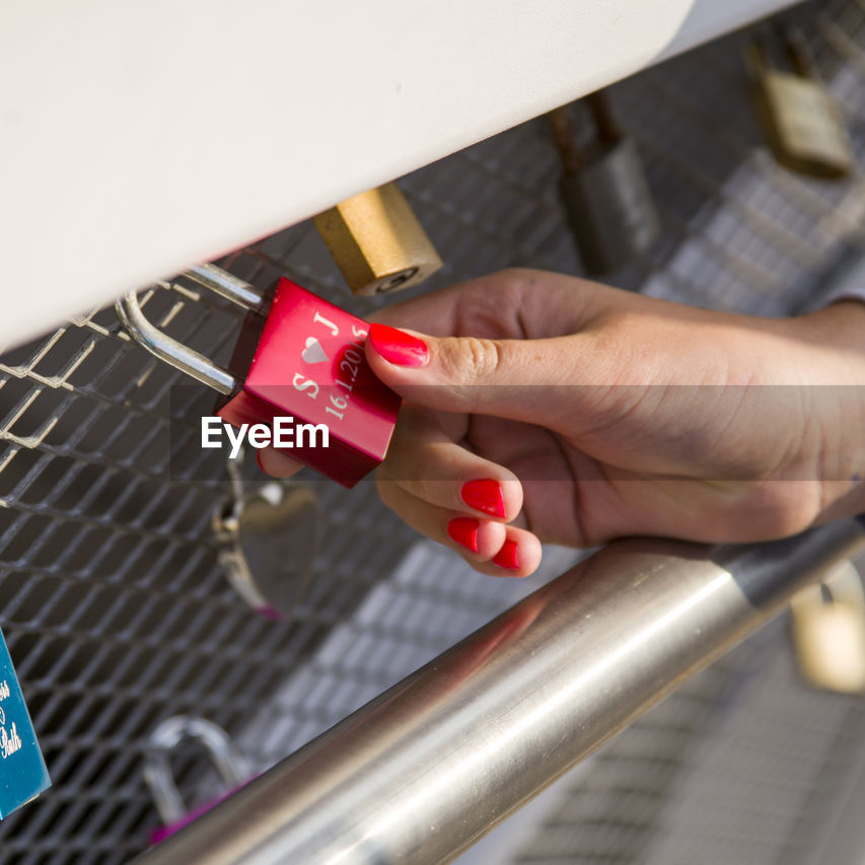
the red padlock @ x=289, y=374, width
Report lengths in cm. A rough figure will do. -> ~4 centimetres
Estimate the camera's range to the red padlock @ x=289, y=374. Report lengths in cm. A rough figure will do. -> ~29 centimetres
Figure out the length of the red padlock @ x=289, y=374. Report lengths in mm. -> ~69 millimetres
